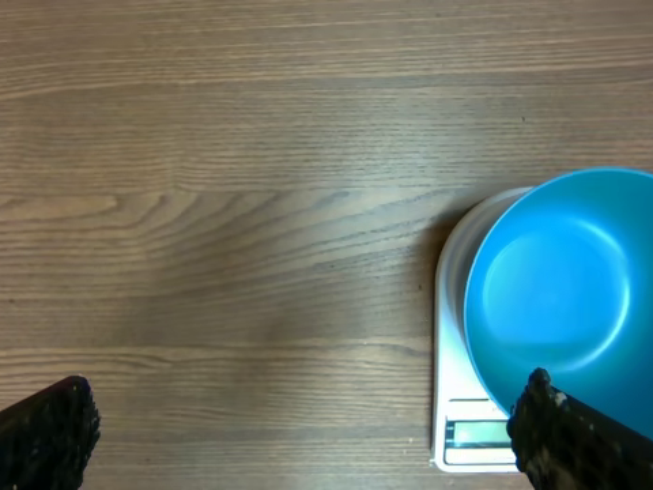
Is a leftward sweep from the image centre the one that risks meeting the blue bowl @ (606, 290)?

No

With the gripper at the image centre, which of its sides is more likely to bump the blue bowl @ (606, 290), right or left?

Right

